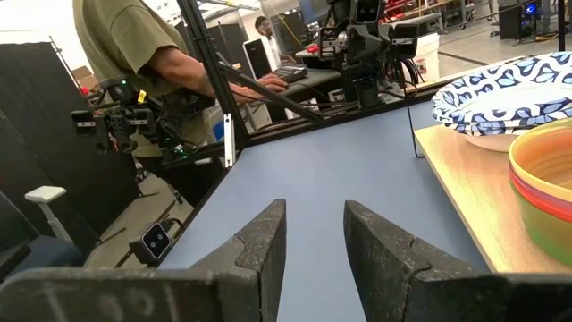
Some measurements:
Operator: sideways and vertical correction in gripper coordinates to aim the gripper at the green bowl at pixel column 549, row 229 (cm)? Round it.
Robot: It's 15 cm to the right and 5 cm down.
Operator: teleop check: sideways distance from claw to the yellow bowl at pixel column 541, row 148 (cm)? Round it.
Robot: Should be 18 cm to the right.
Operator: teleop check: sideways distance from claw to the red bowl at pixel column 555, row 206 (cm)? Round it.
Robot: Should be 14 cm to the right.
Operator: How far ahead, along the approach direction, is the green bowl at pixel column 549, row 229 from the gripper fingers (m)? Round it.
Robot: 0.06 m more.
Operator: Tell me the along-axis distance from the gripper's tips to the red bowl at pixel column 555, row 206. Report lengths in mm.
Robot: 50 mm in the pointing direction.
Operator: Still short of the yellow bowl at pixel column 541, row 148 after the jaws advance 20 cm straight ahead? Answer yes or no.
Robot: no
